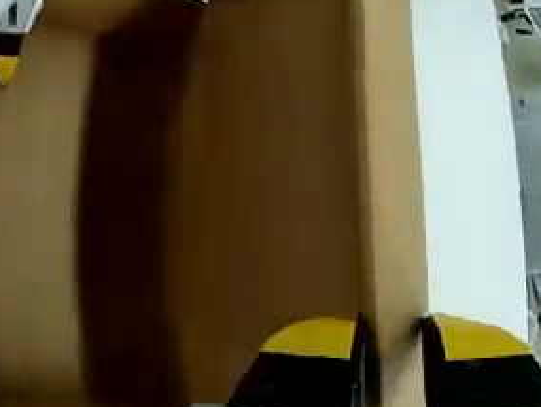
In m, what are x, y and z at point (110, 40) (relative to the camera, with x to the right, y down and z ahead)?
(-0.133, -0.119, 0.281)

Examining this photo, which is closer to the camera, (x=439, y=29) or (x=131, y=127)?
(x=131, y=127)

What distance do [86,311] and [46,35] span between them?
207mm

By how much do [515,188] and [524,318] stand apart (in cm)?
29.2

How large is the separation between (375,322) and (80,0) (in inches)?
10.68

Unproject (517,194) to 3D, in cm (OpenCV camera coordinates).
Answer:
(50.8, -0.6, 72.0)

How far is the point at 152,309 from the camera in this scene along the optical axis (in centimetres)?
29.4

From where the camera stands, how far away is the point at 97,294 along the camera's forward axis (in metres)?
0.28

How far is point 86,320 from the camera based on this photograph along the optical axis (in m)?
0.28

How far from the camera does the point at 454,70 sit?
2.017 feet

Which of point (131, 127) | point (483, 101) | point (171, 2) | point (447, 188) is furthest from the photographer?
point (483, 101)

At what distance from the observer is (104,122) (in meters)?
0.29

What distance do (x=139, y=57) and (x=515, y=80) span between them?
271.2 cm

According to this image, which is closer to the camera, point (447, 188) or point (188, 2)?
point (188, 2)

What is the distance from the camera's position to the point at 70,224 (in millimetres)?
281

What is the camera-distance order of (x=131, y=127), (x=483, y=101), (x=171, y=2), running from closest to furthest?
(x=171, y=2)
(x=131, y=127)
(x=483, y=101)

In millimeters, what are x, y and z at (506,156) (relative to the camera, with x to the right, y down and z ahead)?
(473, -86, 704)

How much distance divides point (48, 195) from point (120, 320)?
0.11 metres

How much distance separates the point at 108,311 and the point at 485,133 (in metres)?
0.68

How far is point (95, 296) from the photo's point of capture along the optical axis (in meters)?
0.28

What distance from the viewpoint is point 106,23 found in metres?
0.26

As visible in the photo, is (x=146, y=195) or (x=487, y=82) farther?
(x=487, y=82)

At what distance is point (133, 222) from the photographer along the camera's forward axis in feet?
0.97
